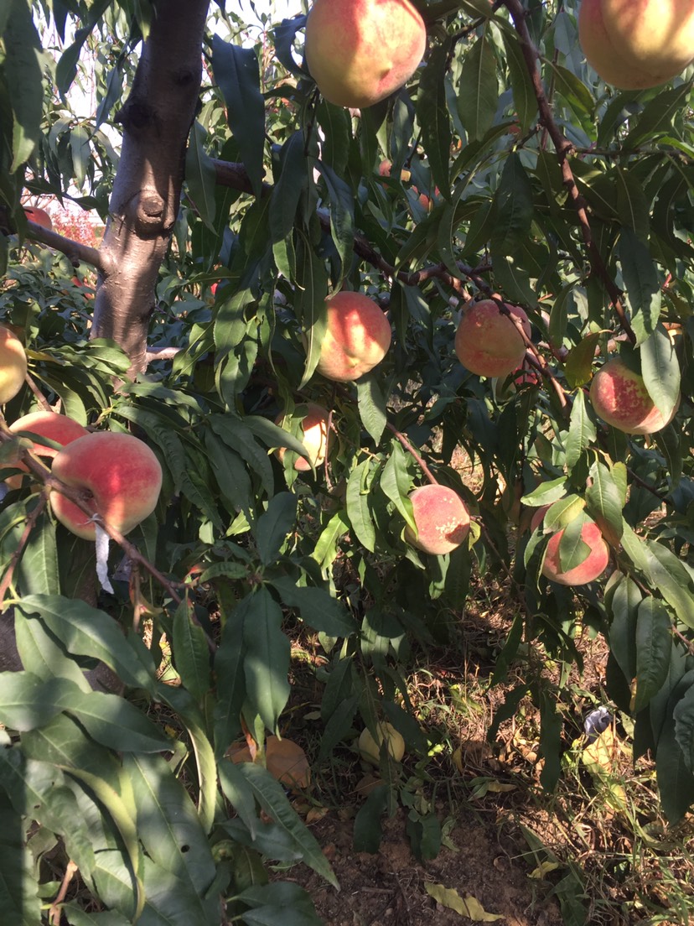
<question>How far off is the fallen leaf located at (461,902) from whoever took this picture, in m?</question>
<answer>Around 1.181m</answer>
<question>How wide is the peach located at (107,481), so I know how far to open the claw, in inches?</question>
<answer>Around 3.0in</answer>
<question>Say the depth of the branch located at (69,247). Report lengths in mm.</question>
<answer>Around 854mm</answer>
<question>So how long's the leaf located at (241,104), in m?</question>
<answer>Around 0.134m</answer>
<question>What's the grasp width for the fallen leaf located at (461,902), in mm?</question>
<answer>Around 26mm</answer>
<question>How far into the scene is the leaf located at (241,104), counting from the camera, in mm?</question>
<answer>Around 778mm</answer>
